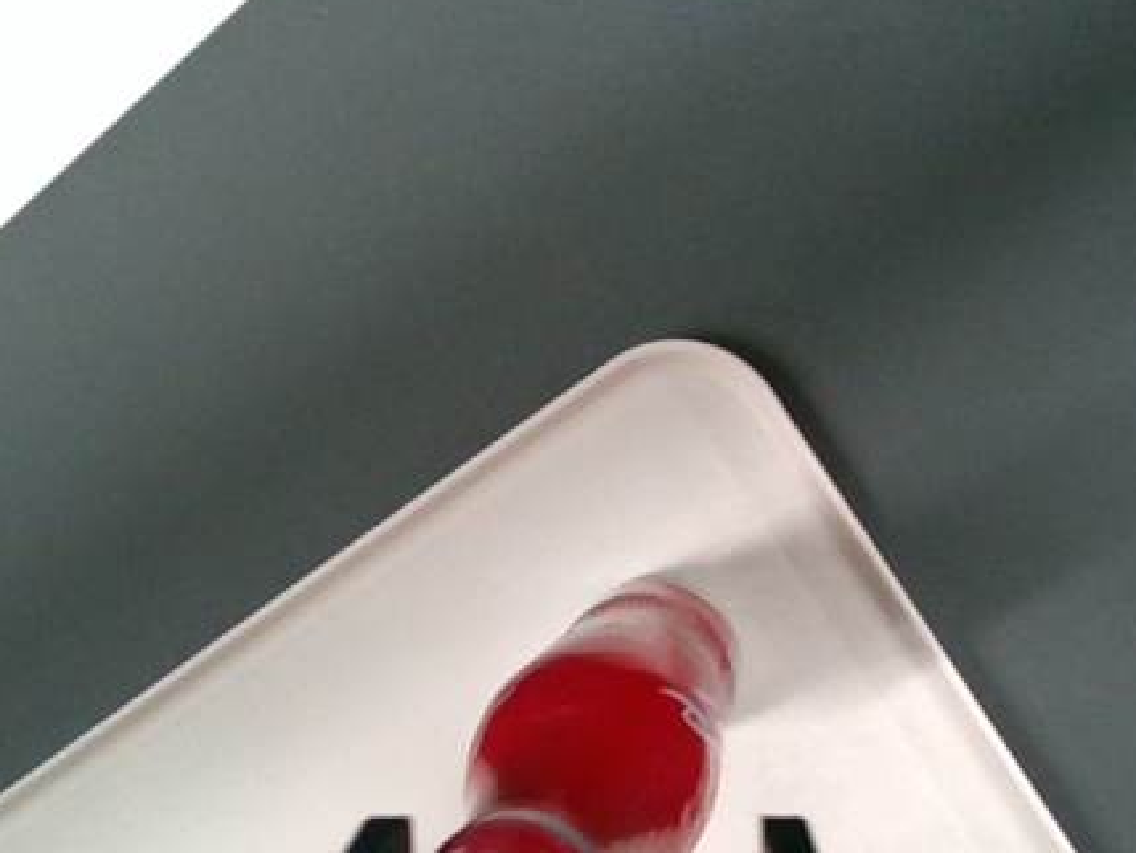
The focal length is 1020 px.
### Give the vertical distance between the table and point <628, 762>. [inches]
Approx. 5.4 in.

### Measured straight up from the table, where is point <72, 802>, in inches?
Approx. 0.0 in.

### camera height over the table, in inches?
Approx. 12.1 in.

